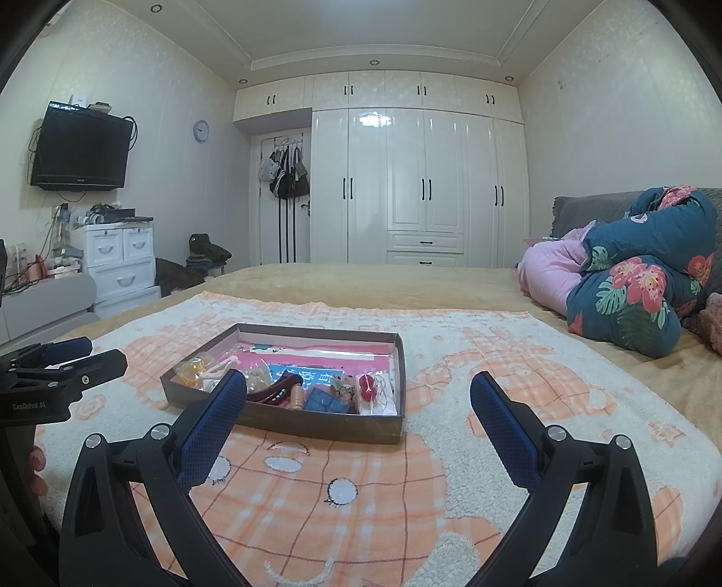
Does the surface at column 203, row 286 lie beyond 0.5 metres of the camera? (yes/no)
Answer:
yes
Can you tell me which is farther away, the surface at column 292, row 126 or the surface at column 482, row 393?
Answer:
the surface at column 292, row 126
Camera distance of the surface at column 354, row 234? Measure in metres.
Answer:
2.78 metres
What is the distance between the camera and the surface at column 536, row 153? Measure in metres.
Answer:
2.16 metres
